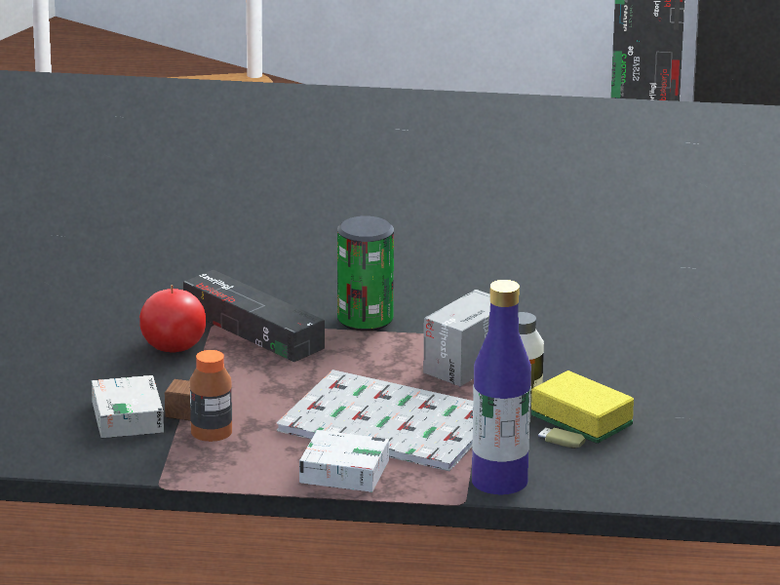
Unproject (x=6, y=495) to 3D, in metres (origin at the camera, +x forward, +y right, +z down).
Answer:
(3.259, -0.411, 0.218)

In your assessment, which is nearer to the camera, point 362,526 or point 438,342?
point 438,342

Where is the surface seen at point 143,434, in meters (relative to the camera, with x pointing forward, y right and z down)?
(3.339, -0.270, 0.156)

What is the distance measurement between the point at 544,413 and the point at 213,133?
35.97 inches

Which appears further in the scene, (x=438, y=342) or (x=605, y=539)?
(x=605, y=539)

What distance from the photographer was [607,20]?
20.222 ft

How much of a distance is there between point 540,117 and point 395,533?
3.344 ft

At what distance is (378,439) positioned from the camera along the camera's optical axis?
3.273 m

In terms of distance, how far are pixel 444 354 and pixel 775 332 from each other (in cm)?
41.4

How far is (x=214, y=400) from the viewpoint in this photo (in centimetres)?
330.2

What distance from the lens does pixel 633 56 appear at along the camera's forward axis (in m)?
5.285

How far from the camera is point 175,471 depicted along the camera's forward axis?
10.706 ft

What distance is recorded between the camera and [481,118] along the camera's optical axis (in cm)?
415.9

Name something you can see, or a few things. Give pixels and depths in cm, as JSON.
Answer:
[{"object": "box", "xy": [257, 316], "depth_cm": 351.7}]

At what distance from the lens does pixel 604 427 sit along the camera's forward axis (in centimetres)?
332.6

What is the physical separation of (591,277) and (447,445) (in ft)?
1.586

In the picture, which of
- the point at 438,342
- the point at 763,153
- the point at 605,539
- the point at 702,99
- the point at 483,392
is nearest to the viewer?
the point at 483,392

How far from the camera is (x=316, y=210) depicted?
388.1 centimetres
